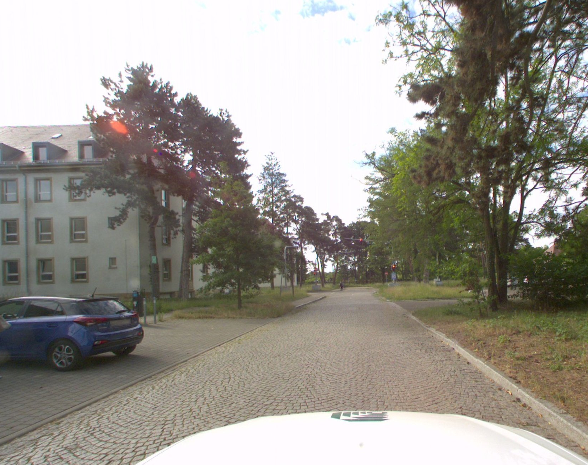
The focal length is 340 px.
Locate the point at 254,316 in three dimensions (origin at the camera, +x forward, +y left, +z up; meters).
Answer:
(16.96, 1.83, -4.07)

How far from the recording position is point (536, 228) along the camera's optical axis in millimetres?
13885

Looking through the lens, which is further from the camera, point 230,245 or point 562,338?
point 230,245

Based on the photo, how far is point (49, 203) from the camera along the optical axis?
3437 centimetres

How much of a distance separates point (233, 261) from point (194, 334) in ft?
25.1

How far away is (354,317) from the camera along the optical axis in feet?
45.5

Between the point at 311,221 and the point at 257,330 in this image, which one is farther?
the point at 311,221

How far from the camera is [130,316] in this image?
8569 mm

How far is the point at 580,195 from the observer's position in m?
10.1

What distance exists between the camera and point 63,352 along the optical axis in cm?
748

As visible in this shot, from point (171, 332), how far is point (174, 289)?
25.8 metres

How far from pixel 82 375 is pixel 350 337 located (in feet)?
19.1

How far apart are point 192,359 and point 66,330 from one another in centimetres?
241

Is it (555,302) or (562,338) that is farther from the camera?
(555,302)

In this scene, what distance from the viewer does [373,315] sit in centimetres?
1459

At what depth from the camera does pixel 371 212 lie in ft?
47.2

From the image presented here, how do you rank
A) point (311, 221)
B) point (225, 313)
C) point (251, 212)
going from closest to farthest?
1. point (225, 313)
2. point (251, 212)
3. point (311, 221)

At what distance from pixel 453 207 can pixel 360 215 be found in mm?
4315

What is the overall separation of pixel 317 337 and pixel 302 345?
1.27 metres

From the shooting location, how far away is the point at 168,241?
37197mm

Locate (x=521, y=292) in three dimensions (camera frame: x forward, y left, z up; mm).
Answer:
(11715, -8689, -2176)

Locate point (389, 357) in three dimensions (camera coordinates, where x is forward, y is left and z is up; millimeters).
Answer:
(6418, -1914, -2451)

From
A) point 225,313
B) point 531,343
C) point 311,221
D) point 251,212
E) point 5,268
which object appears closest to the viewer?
point 531,343
